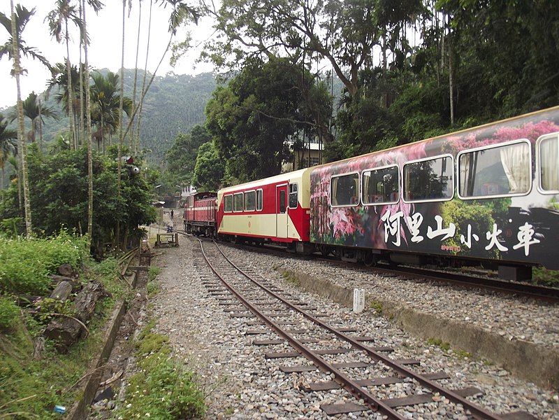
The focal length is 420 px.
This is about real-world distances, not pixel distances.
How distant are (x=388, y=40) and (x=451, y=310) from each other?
13.8 meters

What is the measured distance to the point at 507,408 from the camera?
12.3ft

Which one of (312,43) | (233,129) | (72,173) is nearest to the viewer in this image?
(72,173)

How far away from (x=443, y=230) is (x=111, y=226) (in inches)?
483

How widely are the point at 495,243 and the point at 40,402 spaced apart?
6469 millimetres

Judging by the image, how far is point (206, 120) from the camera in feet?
97.0

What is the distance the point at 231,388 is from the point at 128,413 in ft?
3.31

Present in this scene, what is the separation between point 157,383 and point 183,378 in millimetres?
260

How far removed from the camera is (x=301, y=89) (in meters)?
23.3

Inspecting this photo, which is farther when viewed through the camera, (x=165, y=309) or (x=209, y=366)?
(x=165, y=309)

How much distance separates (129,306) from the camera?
955cm

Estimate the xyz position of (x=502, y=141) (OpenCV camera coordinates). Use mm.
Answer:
(3464, -1068, 6547)

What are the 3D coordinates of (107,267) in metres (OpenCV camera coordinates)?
(-4.79, 1.58, 11.73)

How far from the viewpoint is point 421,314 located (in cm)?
611

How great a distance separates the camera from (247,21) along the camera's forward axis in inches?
795

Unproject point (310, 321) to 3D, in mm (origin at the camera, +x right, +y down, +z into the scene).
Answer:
(505, 1810, 6852)

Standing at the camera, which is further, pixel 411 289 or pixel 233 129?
pixel 233 129

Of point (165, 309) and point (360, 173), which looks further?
point (360, 173)

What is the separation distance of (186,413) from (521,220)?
533 centimetres

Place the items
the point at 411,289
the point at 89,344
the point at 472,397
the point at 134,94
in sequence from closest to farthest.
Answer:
the point at 472,397, the point at 89,344, the point at 411,289, the point at 134,94

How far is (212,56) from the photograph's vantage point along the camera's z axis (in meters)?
22.0

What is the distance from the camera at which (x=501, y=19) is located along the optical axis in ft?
36.7

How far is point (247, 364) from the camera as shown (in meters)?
5.00
